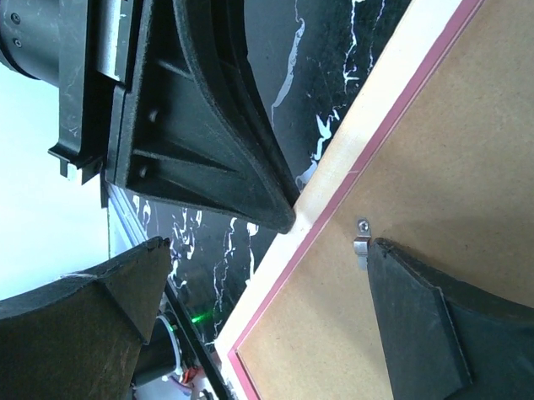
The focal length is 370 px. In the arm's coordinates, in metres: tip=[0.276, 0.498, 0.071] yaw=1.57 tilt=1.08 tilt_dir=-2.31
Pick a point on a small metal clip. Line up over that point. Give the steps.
Small metal clip: pixel (362, 239)
Spot straight below the gripper: (330, 228)
Error right in the picture ≈ 0.019 m
Error up in the picture ≈ 0.000 m
Picture right, in the arm's axes = (cos(yaw), sin(yaw)) = (cos(1.57), sin(1.57)) = (0.001, 1.000)
Picture up, in the arm's axes = (-sin(yaw), cos(yaw)) = (-1.000, 0.001)
Move = error right * picture right + error up * picture up = 0.019 * (0.001, 1.000) + 0.000 * (-1.000, 0.001) = (0.000, 0.019) m
Target = tip + move = (0.276, 0.498) + (0.000, 0.019) = (0.276, 0.517) m
Distance to move = sqrt(0.000^2 + 0.019^2) = 0.019 m
Lined up before the move (within 0.02 m)? 0.019 < 0.02, so yes
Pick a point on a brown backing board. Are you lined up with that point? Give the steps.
Brown backing board: pixel (498, 185)
Spot straight below the gripper: (330, 228)
Error right in the picture ≈ 0.070 m
Error up in the picture ≈ 0.031 m
Picture right, in the arm's axes = (cos(yaw), sin(yaw)) = (cos(1.57), sin(1.57)) = (0.001, 1.000)
Picture up, in the arm's axes = (-sin(yaw), cos(yaw)) = (-1.000, 0.001)
Move = error right * picture right + error up * picture up = 0.070 * (0.001, 1.000) + 0.031 * (-1.000, 0.001) = (-0.031, 0.070) m
Target = tip + move = (0.276, 0.498) + (-0.031, 0.070) = (0.245, 0.568) m
Distance to move = sqrt((-0.031)^2 + 0.070^2) = 0.077 m
Lined up (within 0.02 m)? 0.077 >= 0.02, so no
